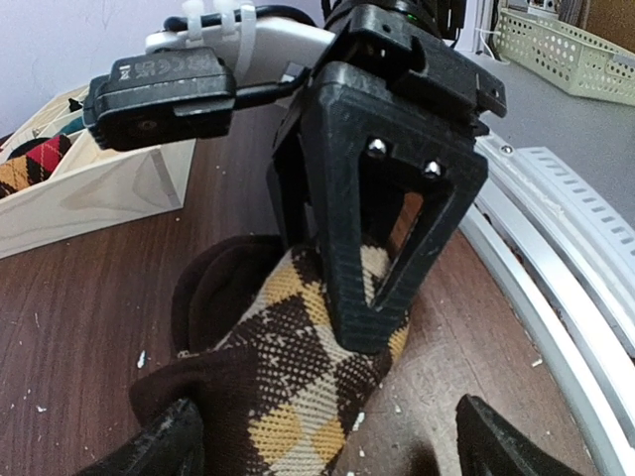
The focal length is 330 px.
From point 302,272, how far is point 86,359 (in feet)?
0.428

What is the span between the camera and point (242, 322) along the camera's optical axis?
0.096 m

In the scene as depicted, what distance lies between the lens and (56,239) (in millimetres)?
201

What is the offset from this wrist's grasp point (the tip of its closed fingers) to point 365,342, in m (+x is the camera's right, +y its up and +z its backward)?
(0.011, 0.023, -0.006)

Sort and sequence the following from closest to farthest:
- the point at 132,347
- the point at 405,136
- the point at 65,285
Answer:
1. the point at 405,136
2. the point at 132,347
3. the point at 65,285

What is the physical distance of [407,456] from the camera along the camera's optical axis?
0.105 m

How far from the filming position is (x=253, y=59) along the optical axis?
10.6 cm

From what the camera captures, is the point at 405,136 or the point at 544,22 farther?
the point at 544,22

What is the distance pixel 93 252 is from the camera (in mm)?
190

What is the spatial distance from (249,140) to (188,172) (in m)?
0.064

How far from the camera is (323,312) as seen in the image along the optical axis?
0.099 m

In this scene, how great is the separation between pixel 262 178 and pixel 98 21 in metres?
0.419

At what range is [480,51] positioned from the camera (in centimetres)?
47.3

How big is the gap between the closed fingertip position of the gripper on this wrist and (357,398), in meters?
0.011

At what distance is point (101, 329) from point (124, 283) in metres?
0.033

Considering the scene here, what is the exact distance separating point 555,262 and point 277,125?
251 millimetres

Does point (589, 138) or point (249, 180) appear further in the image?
point (589, 138)

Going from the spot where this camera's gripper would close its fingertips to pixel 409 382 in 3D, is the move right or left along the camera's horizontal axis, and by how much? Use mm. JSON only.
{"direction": "right", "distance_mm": 33}

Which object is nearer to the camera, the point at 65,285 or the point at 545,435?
the point at 545,435

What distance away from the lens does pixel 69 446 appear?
0.338 ft

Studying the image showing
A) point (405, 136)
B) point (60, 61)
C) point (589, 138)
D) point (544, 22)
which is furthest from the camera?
point (544, 22)

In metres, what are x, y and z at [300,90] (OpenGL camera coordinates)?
(-0.011, 0.063, -0.124)

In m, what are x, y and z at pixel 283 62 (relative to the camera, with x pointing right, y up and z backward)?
(-0.016, 0.069, -0.112)

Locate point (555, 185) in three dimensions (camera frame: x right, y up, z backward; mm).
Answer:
(171, 46, -207)

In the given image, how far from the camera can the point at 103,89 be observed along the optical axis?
80 mm

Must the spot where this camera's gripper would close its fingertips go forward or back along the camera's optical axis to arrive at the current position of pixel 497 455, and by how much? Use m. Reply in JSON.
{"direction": "back", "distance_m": 0.028}

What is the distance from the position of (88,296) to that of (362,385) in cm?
16.9
